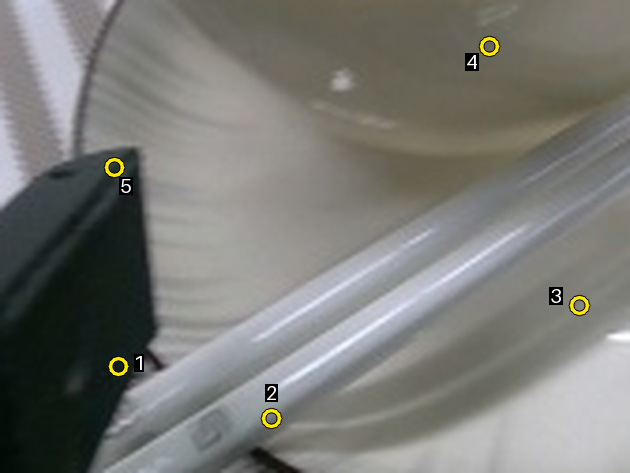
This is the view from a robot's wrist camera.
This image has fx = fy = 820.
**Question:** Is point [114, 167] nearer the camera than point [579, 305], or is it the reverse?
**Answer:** point [114, 167]

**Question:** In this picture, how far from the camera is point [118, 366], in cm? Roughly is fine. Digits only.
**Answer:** 9

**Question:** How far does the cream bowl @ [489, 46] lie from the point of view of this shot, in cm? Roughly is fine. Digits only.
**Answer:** 10

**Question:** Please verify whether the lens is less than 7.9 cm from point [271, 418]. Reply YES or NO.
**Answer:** NO

